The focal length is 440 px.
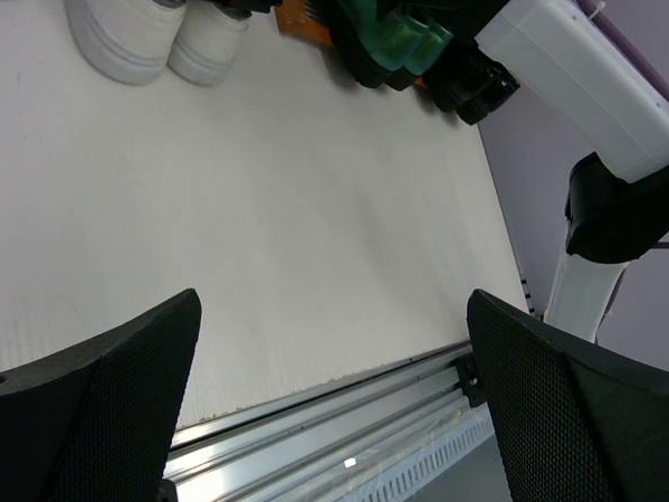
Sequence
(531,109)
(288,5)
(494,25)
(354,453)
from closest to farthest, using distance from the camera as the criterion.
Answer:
(494,25) → (354,453) → (288,5) → (531,109)

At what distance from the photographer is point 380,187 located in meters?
0.597

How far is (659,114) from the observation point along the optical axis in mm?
307

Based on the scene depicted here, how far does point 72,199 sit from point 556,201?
2.823ft

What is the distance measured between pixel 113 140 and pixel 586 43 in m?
0.360

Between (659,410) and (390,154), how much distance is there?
0.598 m

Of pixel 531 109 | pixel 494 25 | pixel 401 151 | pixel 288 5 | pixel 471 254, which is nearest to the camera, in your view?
pixel 494 25

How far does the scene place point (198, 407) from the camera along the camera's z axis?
0.347 meters

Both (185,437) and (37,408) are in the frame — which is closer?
(37,408)

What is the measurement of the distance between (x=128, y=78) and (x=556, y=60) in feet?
1.108

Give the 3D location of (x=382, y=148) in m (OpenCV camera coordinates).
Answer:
(0.069, -0.147, 0.626)

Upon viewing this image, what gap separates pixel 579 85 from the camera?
31.0cm

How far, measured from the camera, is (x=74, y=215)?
32.2cm

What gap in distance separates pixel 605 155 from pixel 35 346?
1.422 ft

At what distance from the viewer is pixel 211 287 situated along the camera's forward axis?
38.3cm

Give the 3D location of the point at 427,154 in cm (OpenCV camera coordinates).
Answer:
(15.2, -15.7, 71.4)

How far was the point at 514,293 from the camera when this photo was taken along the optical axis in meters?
0.803

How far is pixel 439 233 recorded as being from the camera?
2.214 ft

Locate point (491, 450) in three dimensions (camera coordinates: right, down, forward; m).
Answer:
(0.224, 0.283, 0.614)

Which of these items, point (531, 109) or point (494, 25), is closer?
point (494, 25)

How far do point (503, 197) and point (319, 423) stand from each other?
2.353ft

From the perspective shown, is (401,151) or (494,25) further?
(401,151)

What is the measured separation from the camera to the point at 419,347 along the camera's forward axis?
565 mm
